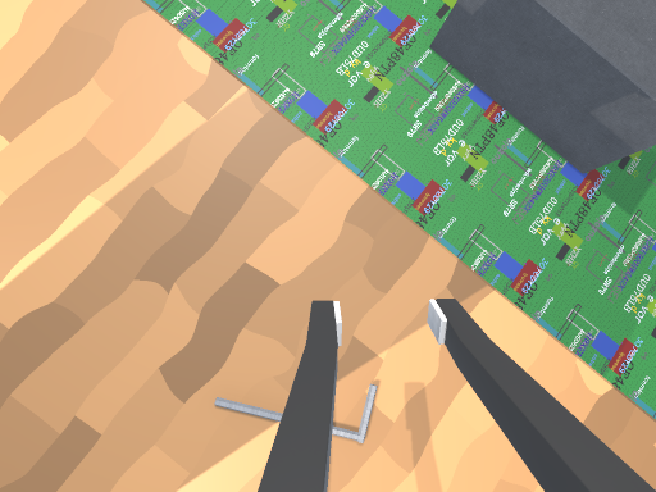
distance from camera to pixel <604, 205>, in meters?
1.051

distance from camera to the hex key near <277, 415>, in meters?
0.199

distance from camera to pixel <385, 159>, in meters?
0.994

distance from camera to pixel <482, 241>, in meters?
0.998

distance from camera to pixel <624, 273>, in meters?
1.034

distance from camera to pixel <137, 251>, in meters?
0.204

